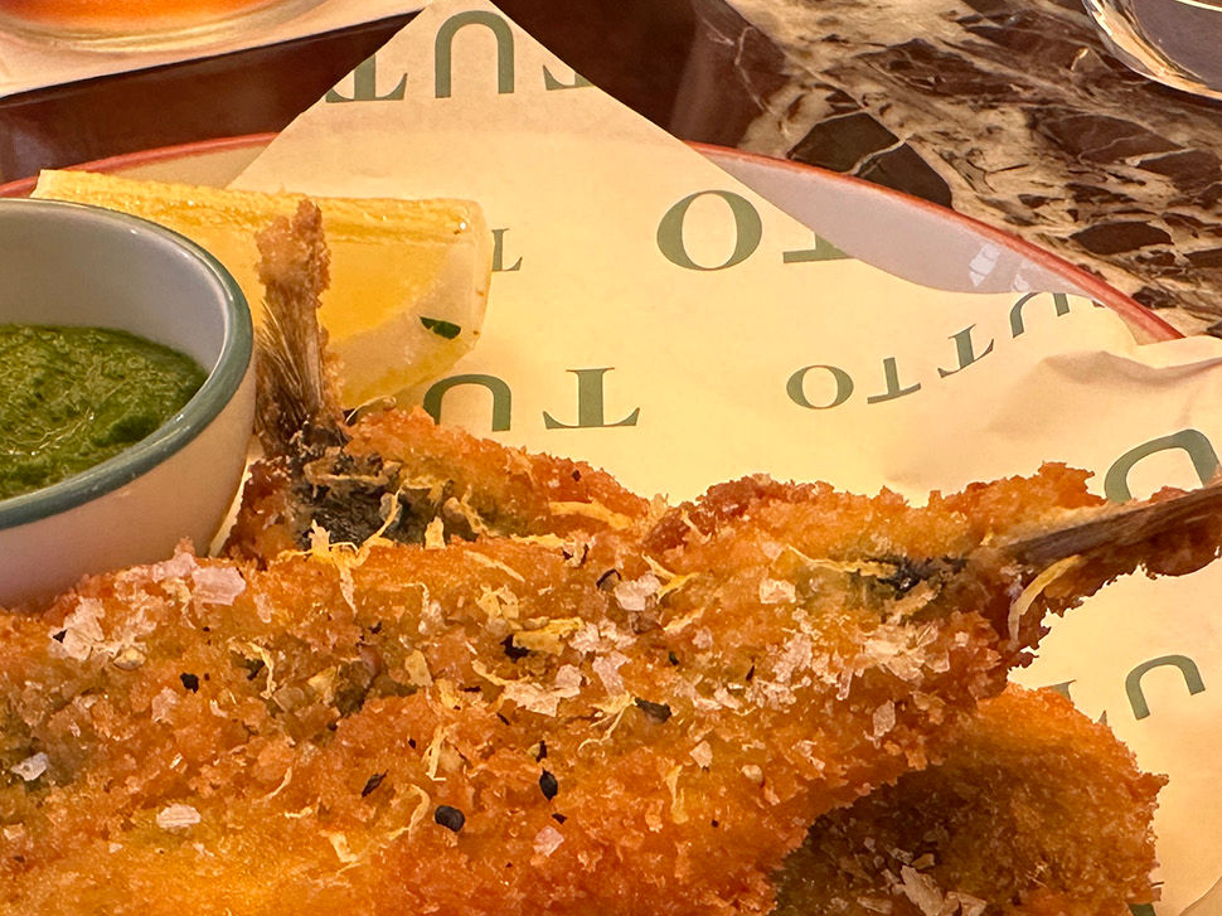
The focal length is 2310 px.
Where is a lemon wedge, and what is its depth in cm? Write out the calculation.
Location: (371, 258)
Edge pixels: (43, 173), (481, 319)
Apparent size = √((481 - 43)² + (319 - 173)²) = 462 px
Real size ≈ 6.4 cm
Distance = focal length · real size / apparent size = 2310 · 6.4 / 462 = 32.0 cm
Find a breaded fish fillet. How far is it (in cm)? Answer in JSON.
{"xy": [418, 750], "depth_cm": 23.1}
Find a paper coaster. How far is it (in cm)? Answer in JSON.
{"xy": [68, 62], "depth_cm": 43.9}
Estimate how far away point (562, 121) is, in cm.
34.9
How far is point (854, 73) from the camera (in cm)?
43.7
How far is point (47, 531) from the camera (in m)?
0.256
